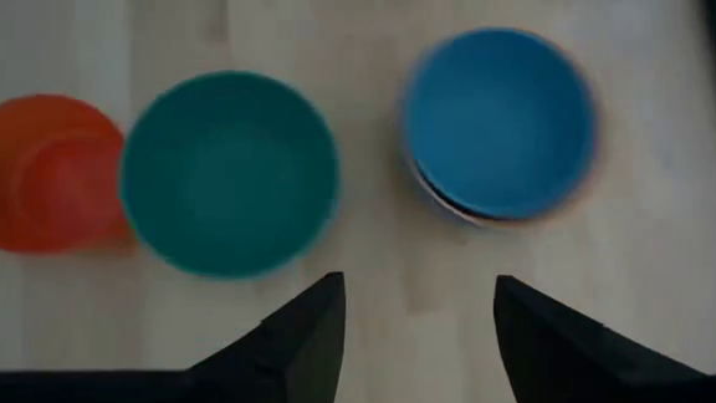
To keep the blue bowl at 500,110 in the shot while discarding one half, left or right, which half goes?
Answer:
Left
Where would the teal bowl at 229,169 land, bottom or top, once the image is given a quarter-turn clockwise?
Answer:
Top
